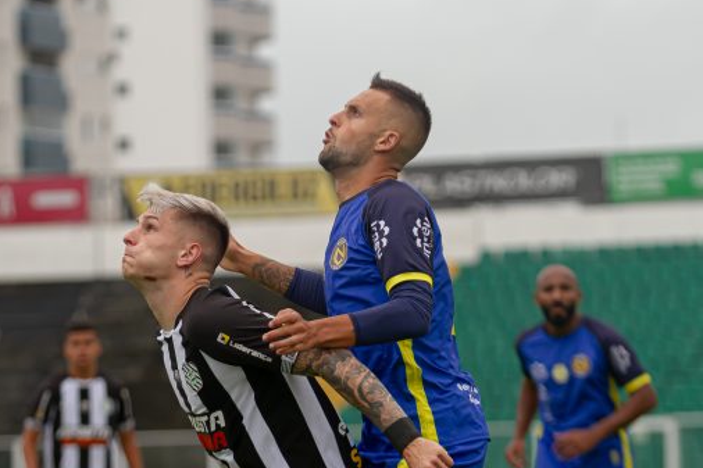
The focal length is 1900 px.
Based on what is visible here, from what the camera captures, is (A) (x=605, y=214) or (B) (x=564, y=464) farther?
(A) (x=605, y=214)

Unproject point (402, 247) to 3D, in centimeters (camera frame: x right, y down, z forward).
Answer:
(17, 5, 644)

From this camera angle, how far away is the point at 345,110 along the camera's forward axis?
22.6 feet

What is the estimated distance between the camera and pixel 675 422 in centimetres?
2733

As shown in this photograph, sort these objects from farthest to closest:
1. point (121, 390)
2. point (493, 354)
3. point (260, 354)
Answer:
point (493, 354) > point (121, 390) > point (260, 354)

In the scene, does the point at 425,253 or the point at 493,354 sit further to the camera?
the point at 493,354

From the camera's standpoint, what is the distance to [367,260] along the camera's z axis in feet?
21.9

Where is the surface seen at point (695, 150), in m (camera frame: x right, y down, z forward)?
(7.20, -1.75, 39.99)

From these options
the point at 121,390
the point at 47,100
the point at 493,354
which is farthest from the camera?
the point at 47,100

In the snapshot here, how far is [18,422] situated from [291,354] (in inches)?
1175

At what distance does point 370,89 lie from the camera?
693 cm

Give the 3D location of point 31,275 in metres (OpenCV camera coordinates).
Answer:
(-7.10, 0.92, 41.79)

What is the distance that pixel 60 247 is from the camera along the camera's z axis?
41912mm

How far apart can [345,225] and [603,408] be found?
5.37 m

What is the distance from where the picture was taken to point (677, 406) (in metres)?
34.3

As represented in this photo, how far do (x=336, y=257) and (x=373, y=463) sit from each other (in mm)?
741

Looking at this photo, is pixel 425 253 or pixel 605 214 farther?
pixel 605 214

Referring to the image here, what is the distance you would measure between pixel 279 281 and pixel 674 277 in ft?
99.8

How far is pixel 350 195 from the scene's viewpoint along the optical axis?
689 centimetres

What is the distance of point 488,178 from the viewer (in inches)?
1574

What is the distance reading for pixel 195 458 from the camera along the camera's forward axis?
2722 centimetres

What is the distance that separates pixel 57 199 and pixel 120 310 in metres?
5.09

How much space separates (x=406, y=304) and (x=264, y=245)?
34919mm
